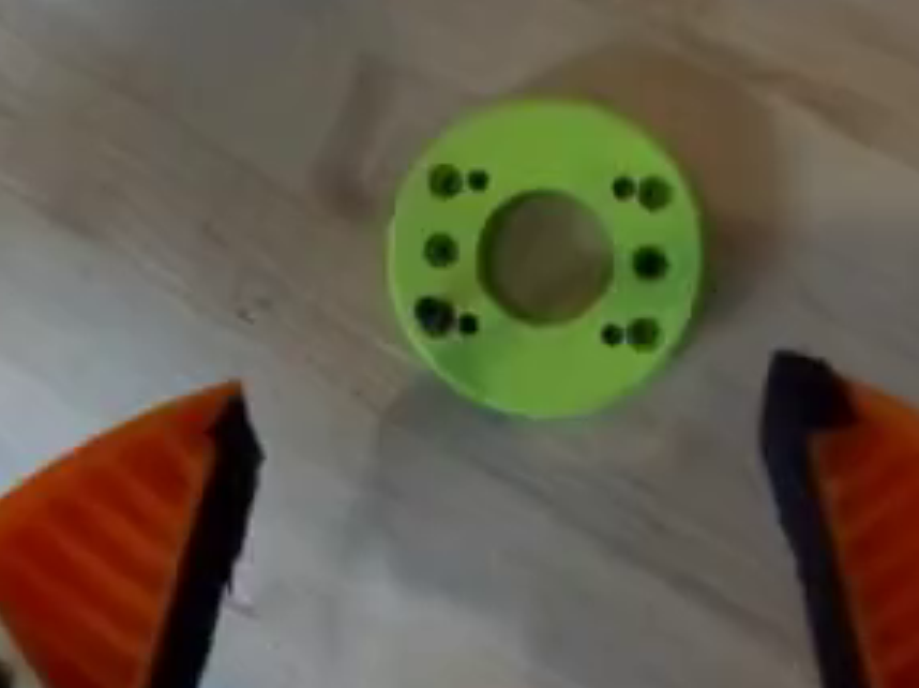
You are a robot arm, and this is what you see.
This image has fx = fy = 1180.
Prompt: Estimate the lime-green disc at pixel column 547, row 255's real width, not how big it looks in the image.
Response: Close to 8.5 cm.

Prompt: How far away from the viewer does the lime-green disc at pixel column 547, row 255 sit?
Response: The depth is 33.4 cm.

